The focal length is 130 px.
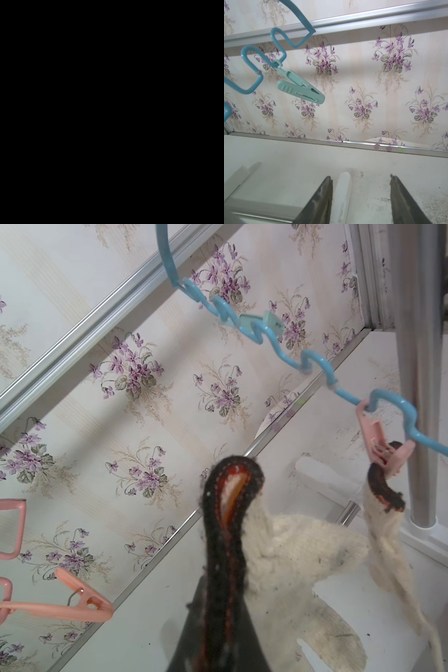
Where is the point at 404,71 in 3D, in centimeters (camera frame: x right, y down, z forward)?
(21.6, -12.0, 36.3)

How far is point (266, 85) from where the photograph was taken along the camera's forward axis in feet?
1.91

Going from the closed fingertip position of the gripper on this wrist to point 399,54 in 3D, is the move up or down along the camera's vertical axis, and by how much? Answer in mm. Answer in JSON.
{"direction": "up", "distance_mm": 211}

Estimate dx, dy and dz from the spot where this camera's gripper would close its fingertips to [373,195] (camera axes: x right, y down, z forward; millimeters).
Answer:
(84, 161, 235)

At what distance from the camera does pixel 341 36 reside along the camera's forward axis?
0.39 metres

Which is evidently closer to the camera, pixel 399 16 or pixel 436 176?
pixel 399 16

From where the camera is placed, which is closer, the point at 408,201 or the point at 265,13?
the point at 408,201

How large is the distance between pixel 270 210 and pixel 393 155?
15.31 inches

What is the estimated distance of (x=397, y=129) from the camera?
0.47 metres

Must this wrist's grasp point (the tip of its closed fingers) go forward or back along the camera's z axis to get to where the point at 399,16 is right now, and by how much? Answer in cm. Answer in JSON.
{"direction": "forward", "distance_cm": 18.1}

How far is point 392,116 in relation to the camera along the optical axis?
45.0 cm

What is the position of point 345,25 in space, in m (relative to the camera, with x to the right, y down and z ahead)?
(0.026, -0.203, 0.315)

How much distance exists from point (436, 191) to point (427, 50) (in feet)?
1.18

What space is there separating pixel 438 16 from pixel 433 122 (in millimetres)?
305

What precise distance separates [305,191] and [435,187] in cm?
37.1

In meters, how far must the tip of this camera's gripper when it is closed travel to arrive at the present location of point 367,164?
0.35

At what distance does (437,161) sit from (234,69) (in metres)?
0.82

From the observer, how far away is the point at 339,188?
343 mm

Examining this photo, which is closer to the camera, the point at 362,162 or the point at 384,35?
the point at 384,35

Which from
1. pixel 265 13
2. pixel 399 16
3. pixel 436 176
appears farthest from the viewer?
pixel 265 13

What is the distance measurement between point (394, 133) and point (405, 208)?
467 millimetres

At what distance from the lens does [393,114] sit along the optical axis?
445 millimetres

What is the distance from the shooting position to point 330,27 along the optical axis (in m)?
0.33

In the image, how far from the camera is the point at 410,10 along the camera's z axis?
0.26 meters

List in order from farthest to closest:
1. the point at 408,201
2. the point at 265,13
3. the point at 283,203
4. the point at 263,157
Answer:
the point at 263,157 → the point at 265,13 → the point at 283,203 → the point at 408,201

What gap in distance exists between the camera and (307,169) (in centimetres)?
46.1

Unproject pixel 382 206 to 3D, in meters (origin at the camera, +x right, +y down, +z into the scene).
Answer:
(0.118, 0.222, 0.300)
